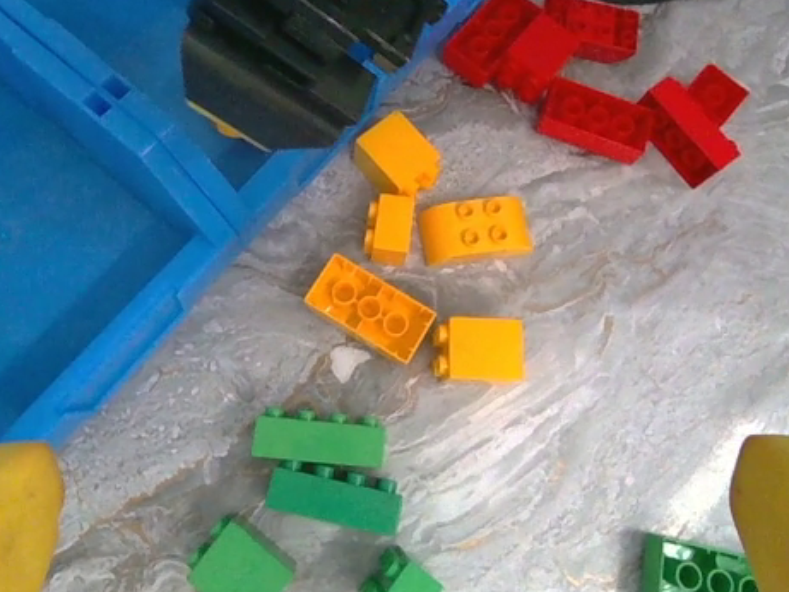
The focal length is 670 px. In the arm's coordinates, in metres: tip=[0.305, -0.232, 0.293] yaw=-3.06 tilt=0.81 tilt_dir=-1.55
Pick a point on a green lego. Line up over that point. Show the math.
Green lego: pixel (240, 570)
Spot straight below the gripper: (357, 480)
Error right in the picture: about -0.052 m
Error up in the picture: about -0.039 m
Picture right, in the arm's axes = (cos(yaw), sin(yaw)) = (cos(-3.06), sin(-3.06)) = (-0.997, -0.082)
Picture up, in the arm's axes = (-sin(yaw), cos(yaw)) = (0.082, -0.997)
Move = error right * picture right + error up * picture up = -0.052 * (-0.997, -0.082) + (-0.039) * (0.082, -0.997) = (0.049, 0.043) m
Goal = tip + move = (0.305, -0.232) + (0.049, 0.043) = (0.354, -0.189) m
Length of the move = sqrt(0.049^2 + 0.043^2) = 0.065 m
Already lined up (within 0.02 m)? 0.065 >= 0.02, so no
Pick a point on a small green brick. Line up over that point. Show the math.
Small green brick: pixel (312, 490)
Spot straight below the gripper: (357, 480)
Error right in the picture: about -0.021 m
Error up in the picture: about -0.004 m
Picture right, in the arm's axes = (cos(yaw), sin(yaw)) = (cos(-3.06), sin(-3.06)) = (-0.997, -0.082)
Picture up, in the arm's axes = (-sin(yaw), cos(yaw)) = (0.082, -0.997)
Move = error right * picture right + error up * picture up = -0.021 * (-0.997, -0.082) + (-0.004) * (0.082, -0.997) = (0.021, 0.006) m
Goal = tip + move = (0.305, -0.232) + (0.021, 0.006) = (0.326, -0.226) m
Length of the move = sqrt(0.021^2 + 0.006^2) = 0.022 m
Already lined up (within 0.02 m)? 0.022 >= 0.02, so no
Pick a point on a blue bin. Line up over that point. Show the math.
Blue bin: pixel (38, 207)
Spot straight below the gripper: (357, 480)
Error right in the picture: about -0.184 m
Error up in the picture: about 0.143 m
Picture right, in the arm's axes = (cos(yaw), sin(yaw)) = (cos(-3.06), sin(-3.06)) = (-0.997, -0.082)
Picture up, in the arm's axes = (-sin(yaw), cos(yaw)) = (0.082, -0.997)
Move = error right * picture right + error up * picture up = -0.184 * (-0.997, -0.082) + 0.143 * (0.082, -0.997) = (0.195, -0.127) m
Goal = tip + move = (0.305, -0.232) + (0.195, -0.127) = (0.500, -0.359) m
Length of the move = sqrt(0.195^2 + (-0.127)^2) = 0.233 m
Already lined up (within 0.02 m)? 0.233 >= 0.02, so no
